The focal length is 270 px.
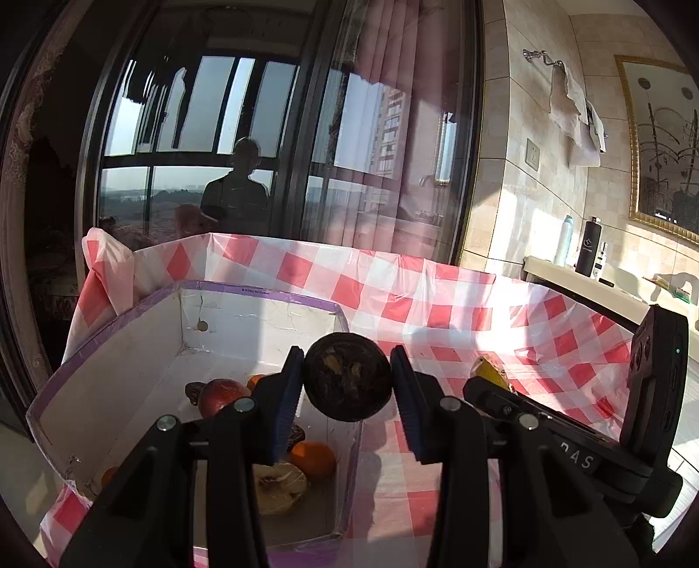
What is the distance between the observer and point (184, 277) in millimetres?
385

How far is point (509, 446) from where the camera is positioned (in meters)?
0.059

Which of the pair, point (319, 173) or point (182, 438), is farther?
point (319, 173)

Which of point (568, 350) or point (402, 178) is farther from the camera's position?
point (402, 178)

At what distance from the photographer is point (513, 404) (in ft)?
0.396

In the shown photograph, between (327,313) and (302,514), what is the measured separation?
0.831 ft

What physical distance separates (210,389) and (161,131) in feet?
2.002

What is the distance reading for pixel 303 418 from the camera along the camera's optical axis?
0.300m

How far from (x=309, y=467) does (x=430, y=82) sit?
36.54 inches

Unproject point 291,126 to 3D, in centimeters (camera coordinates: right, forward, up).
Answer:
(-12.3, 49.7, 34.8)

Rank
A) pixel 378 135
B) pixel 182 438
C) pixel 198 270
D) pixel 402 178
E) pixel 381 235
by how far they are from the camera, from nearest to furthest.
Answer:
pixel 182 438 < pixel 198 270 < pixel 378 135 < pixel 402 178 < pixel 381 235

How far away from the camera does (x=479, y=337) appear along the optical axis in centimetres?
57.1

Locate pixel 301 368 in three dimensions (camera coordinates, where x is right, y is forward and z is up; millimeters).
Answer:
(-20, 109, -34)

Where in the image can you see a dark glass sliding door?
[219, 152]

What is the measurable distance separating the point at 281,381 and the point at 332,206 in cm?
62.3

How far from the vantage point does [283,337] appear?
38.0 cm

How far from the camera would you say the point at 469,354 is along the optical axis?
523 mm

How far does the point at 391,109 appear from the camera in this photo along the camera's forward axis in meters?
0.610

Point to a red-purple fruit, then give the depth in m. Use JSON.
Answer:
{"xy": [220, 396], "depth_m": 0.230}
